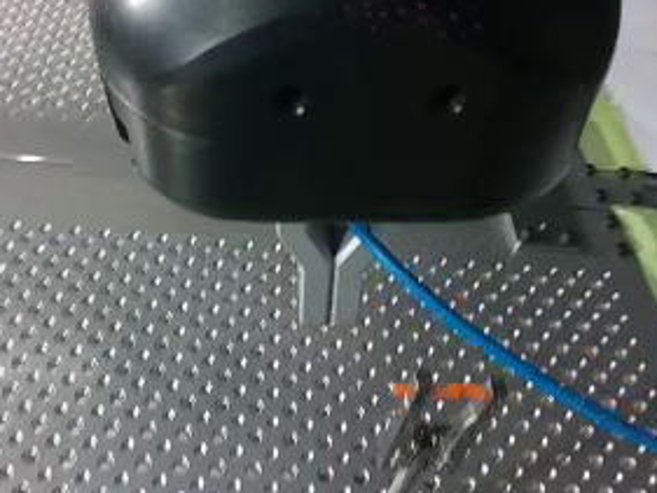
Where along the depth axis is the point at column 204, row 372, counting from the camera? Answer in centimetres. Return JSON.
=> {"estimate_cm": 42.1}
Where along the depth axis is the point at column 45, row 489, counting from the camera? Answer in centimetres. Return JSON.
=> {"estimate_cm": 35.8}
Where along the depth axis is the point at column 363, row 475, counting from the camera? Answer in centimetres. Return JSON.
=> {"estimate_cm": 39.6}
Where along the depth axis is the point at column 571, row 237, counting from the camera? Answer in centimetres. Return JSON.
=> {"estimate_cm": 54.7}
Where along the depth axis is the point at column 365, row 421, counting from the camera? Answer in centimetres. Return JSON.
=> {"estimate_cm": 41.5}
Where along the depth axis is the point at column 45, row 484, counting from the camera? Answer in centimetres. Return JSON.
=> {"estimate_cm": 36.0}
